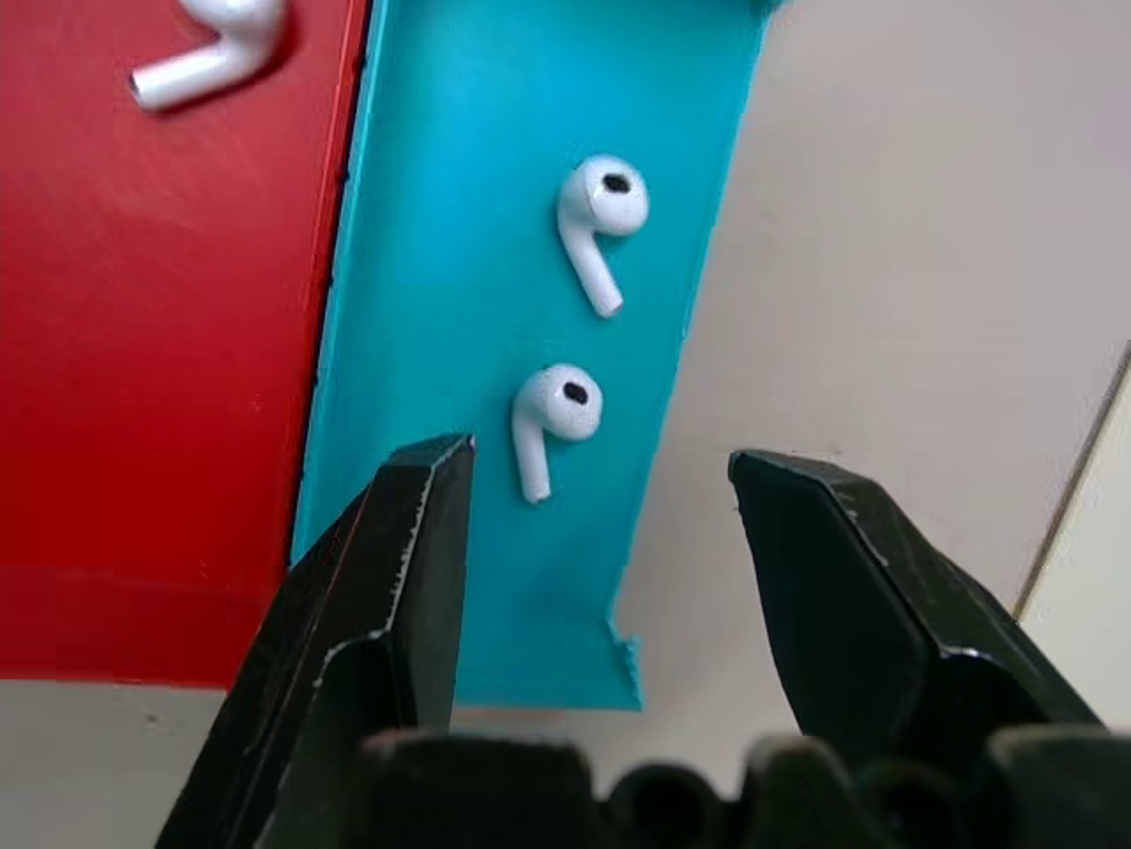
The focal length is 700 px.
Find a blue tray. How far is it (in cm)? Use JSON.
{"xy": [488, 96], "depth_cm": 12.7}
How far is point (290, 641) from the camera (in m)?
0.062
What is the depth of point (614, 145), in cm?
13.5
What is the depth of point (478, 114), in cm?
12.7
